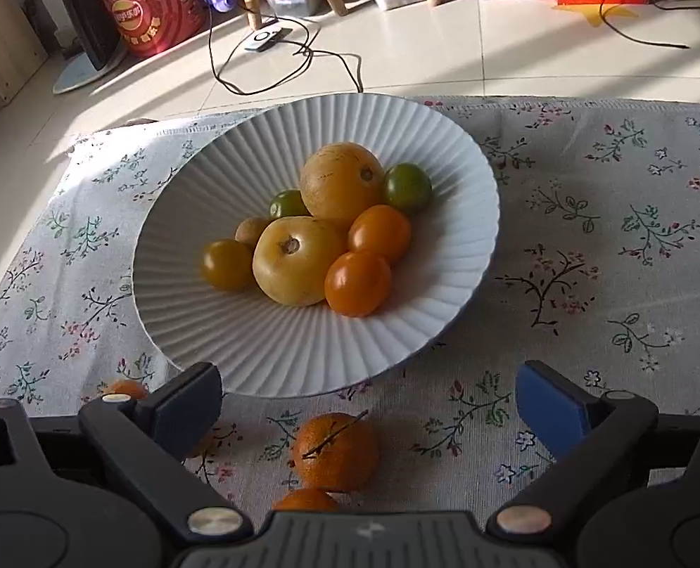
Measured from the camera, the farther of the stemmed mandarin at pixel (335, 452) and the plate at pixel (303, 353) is the plate.
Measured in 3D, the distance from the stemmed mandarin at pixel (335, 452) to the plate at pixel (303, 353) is 53 millimeters.
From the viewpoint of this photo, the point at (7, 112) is 1385 millimeters away.
